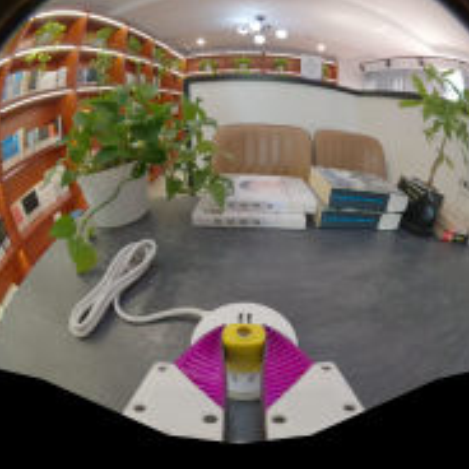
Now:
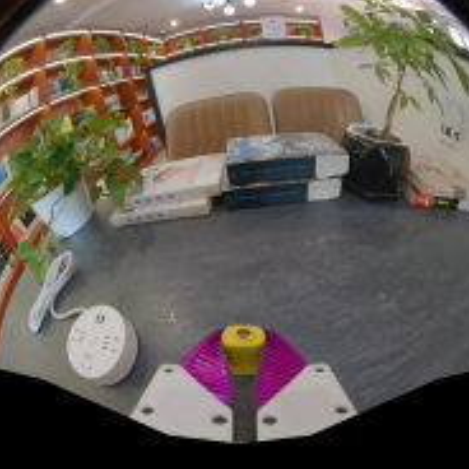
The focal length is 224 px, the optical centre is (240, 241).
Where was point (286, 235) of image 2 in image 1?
[374, 253]
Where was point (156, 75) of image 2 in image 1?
[194, 89]
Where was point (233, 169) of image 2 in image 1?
[335, 193]
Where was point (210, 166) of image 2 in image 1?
[297, 187]
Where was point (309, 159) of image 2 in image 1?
[385, 196]
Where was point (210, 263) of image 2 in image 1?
[328, 269]
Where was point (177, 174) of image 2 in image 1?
[266, 187]
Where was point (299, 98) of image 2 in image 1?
[336, 140]
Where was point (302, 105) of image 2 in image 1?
[337, 147]
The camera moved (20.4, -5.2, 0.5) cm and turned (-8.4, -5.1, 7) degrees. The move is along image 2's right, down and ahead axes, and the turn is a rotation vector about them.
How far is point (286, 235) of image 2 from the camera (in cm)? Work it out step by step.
Match in image 1: (374, 253)
Lens distortion: too large to triangulate
Depth ~ 32.1 cm
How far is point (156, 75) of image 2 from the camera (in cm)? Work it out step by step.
Match in image 1: (194, 89)
Lens distortion: too large to triangulate
Depth ~ 103.3 cm
